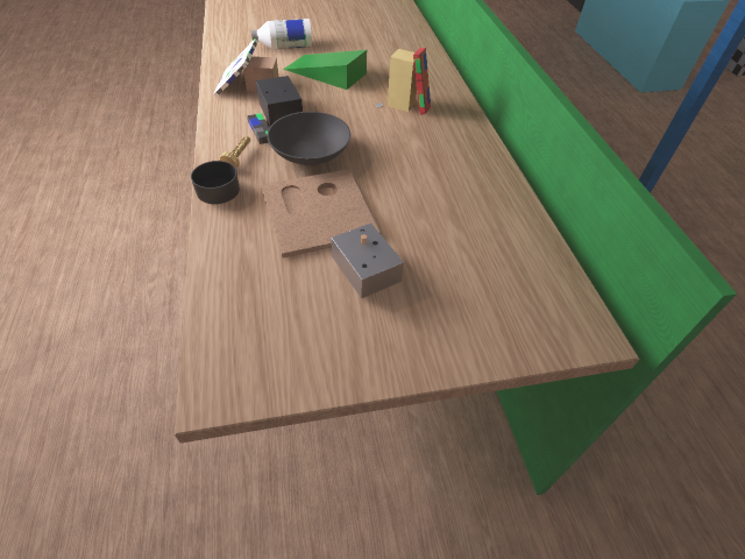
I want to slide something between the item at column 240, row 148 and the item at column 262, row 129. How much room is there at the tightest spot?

1.9cm

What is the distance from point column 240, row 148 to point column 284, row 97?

17.0cm

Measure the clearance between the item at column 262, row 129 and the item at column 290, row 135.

1.8cm

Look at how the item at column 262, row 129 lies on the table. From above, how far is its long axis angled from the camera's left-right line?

65 degrees

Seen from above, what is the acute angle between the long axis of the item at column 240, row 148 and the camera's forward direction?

14 degrees

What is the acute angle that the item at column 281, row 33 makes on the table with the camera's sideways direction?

13 degrees

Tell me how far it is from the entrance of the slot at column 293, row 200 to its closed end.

0.5cm

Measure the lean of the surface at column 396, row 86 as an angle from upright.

0 degrees

